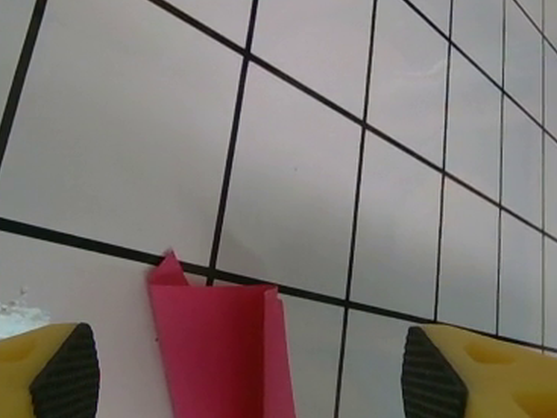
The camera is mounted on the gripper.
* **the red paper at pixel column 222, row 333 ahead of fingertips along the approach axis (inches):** 5
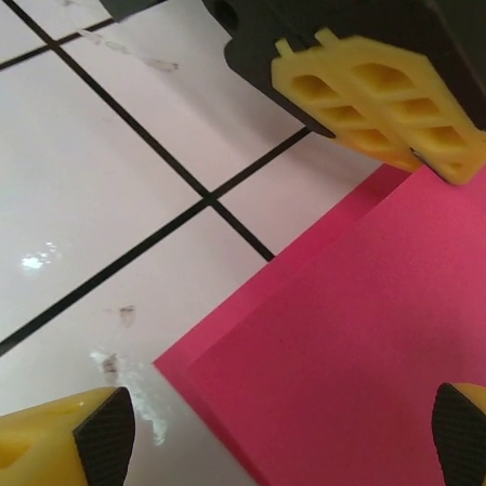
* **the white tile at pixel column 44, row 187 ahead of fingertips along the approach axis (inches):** 3
